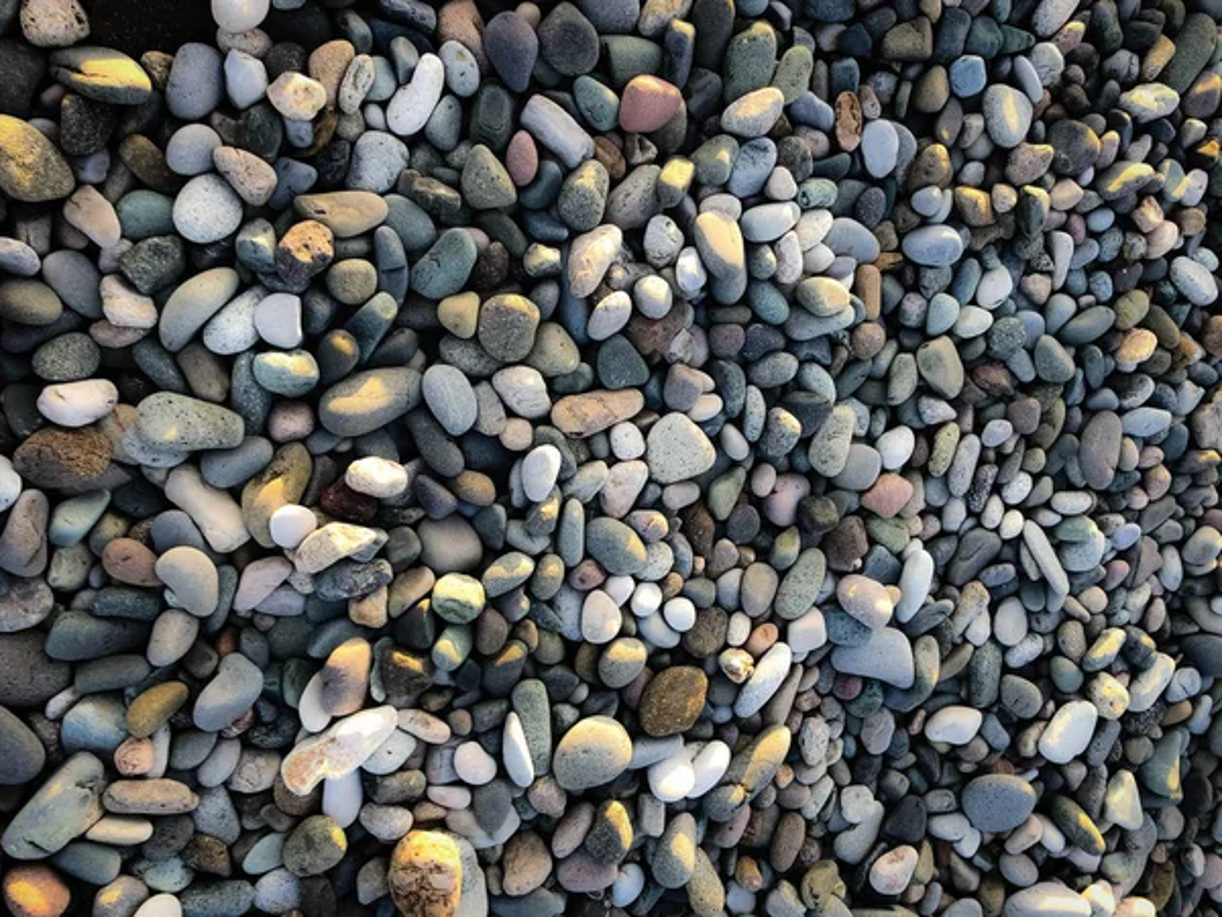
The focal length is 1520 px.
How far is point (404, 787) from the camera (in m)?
0.744
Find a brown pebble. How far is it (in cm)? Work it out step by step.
Position in the image: (62, 457)
Edges: (13, 463), (113, 451)
Apparent size = √((113 − 13)² + (463 − 451)²) = 101 px
Real size ≈ 4.6 cm
Depth = focal length × real size ÷ apparent size = 1520 × 4.6 ÷ 101 = 69.2 cm
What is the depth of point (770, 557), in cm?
81.1
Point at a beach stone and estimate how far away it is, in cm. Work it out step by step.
Position in the image: (337, 748)
Edges: (284, 781), (396, 712)
Apparent size = √((396 − 284)² + (781 − 712)²) = 132 px
Real size ≈ 6.3 cm
Depth = focal length × real size ÷ apparent size = 1520 × 6.3 ÷ 132 = 72.5 cm
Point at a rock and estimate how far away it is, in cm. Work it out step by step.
Position in the image: (591, 754)
Edges: (557, 779), (626, 730)
Apparent size = √((626 − 557)² + (779 − 730)²) = 85 px
Real size ≈ 4.2 cm
Depth = focal length × real size ÷ apparent size = 1520 × 4.2 ÷ 85 = 75.1 cm
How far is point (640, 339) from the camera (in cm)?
77.0
